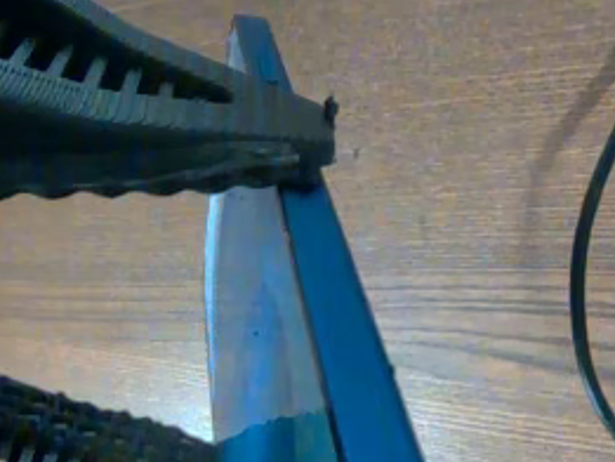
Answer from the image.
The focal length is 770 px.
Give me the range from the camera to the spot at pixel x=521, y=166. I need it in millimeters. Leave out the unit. 276
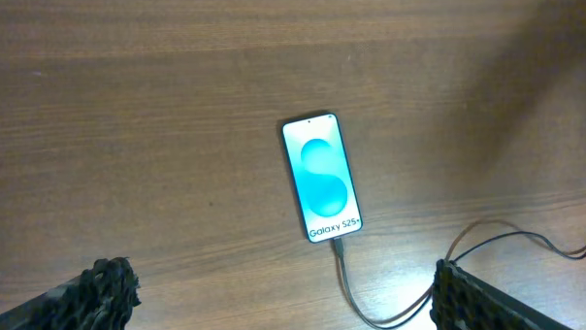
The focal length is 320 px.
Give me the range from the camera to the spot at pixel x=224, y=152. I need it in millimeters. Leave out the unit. 395
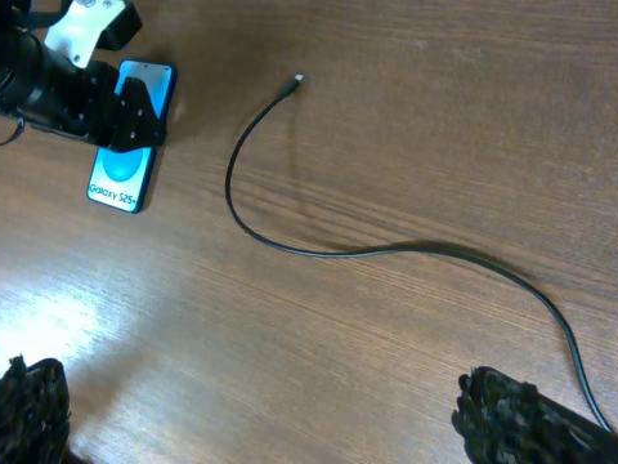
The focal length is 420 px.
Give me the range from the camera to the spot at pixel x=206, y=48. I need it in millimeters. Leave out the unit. 417
